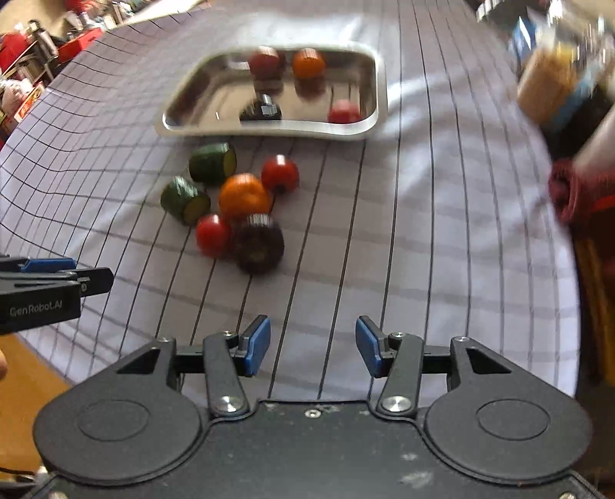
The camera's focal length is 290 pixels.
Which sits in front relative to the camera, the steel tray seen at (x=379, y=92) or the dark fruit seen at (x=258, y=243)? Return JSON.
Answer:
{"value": "dark fruit"}
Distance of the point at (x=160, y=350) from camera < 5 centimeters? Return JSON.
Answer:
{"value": false}
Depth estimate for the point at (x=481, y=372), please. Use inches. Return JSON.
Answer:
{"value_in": 2.8}
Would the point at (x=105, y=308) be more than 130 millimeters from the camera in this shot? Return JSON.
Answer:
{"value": true}
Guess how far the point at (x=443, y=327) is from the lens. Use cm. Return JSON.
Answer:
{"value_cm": 20.6}
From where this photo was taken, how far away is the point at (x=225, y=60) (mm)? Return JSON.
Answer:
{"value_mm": 327}
